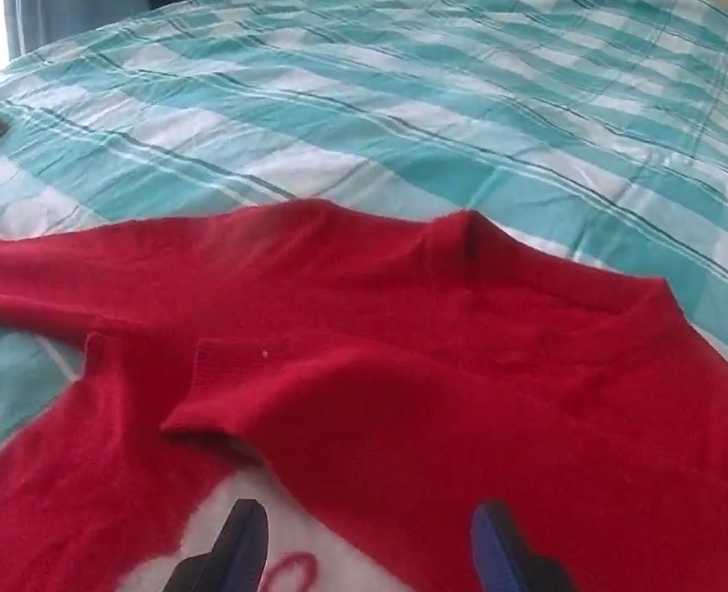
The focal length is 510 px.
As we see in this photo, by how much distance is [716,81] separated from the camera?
813 mm

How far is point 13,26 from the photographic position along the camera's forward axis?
54.59 inches

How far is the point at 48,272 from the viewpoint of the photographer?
0.320m

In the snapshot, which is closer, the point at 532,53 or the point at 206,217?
the point at 206,217

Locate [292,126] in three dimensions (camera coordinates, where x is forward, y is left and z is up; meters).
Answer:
(0.464, 0.067, 0.162)

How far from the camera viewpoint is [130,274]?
31.1 centimetres

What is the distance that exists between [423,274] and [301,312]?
0.078 m

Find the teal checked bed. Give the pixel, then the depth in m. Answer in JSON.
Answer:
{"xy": [526, 87], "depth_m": 0.654}

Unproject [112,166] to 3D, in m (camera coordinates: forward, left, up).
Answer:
(0.431, 0.234, 0.130)

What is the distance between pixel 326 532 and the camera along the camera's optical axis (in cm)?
19.0

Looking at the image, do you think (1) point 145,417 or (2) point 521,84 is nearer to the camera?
(1) point 145,417

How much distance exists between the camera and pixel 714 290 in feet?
1.007

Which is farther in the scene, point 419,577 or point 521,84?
point 521,84

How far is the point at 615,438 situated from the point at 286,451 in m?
0.155

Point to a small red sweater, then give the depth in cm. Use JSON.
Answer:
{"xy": [444, 393], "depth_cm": 23.2}

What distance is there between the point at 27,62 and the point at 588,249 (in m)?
1.108

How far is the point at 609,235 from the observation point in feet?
1.111

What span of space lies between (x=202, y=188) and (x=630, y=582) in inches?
15.03

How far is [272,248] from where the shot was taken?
31.5 centimetres
